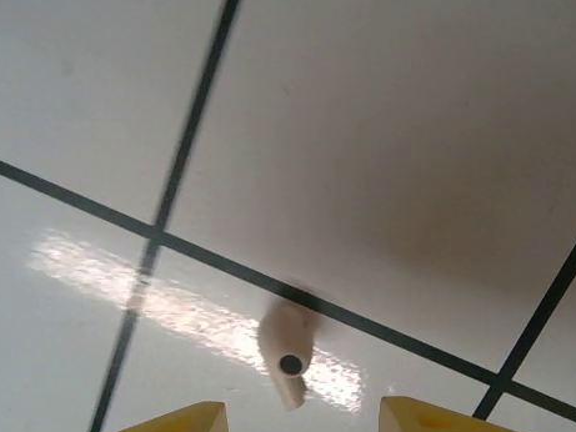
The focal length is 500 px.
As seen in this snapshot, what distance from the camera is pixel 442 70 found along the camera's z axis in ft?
0.37

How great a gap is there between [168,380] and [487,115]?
11.2cm

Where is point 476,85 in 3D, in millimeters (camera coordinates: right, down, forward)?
(43, -30, 113)

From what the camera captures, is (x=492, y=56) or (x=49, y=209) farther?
(x=49, y=209)

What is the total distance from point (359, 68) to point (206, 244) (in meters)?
0.06

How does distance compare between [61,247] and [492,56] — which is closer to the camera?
[492,56]

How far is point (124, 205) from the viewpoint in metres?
0.13

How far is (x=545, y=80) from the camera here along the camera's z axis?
0.11 metres

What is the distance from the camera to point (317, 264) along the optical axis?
12.8 cm

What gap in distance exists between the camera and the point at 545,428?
128mm

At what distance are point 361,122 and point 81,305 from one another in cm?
9.4

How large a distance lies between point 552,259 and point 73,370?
0.452 feet

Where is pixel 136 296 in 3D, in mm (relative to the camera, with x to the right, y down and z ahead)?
(-43, 23, 138)

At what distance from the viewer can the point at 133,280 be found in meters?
0.14

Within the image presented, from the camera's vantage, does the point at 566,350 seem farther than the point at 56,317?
No

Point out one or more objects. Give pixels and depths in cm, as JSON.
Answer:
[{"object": "earbuds", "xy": [289, 357], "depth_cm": 11.8}]

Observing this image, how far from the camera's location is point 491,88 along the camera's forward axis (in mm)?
113

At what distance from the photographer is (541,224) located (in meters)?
0.12
